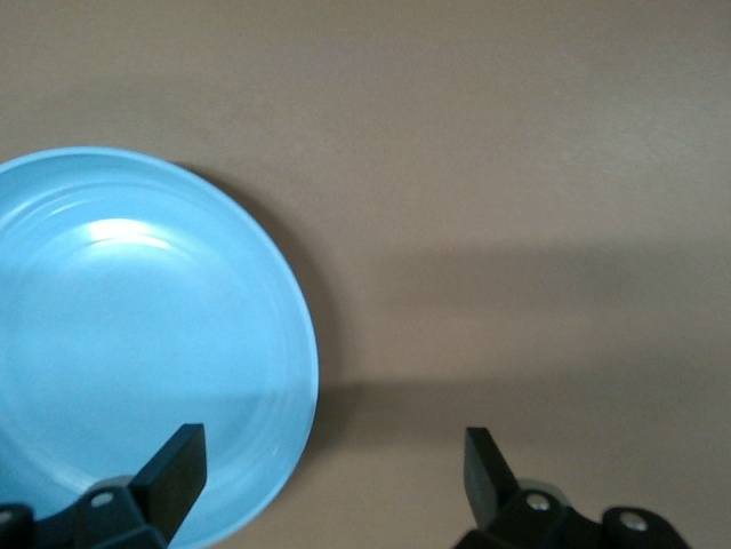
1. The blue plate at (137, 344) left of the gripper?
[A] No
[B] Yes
B
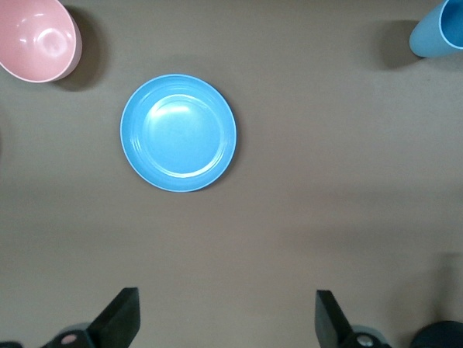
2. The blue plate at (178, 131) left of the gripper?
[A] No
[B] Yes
B
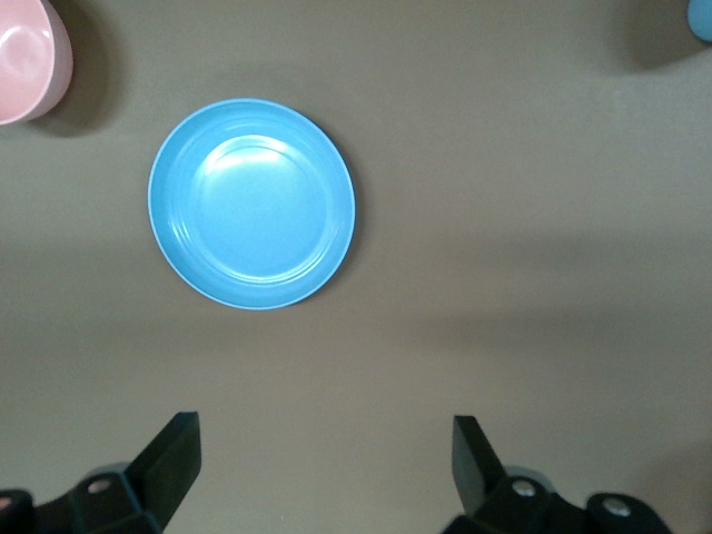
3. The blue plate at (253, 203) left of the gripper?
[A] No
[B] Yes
B
